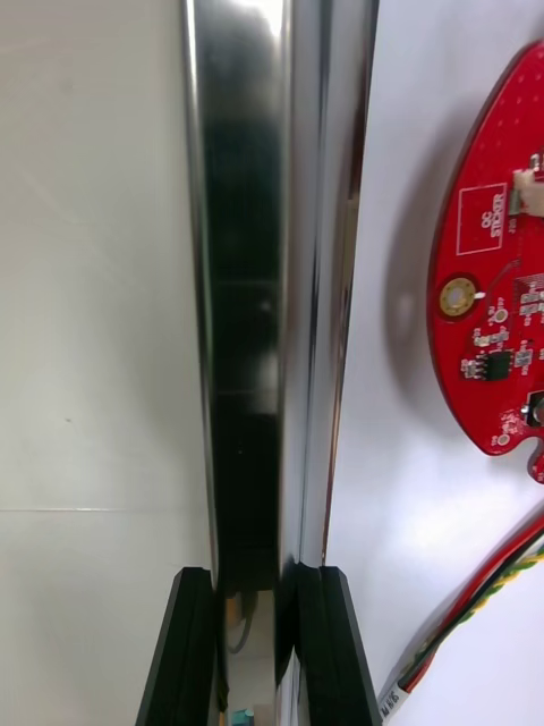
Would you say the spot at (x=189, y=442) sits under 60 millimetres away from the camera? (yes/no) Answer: no
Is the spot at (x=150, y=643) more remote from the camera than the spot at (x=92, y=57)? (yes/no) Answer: yes
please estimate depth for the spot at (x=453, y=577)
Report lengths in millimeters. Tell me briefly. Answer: About 135 millimetres from the camera.
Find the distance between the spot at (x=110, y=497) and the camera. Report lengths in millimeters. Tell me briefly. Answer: 133 millimetres, roughly.
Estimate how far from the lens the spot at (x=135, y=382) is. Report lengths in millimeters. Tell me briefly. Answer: About 116 millimetres from the camera.
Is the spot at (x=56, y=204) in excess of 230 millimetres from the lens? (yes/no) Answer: no
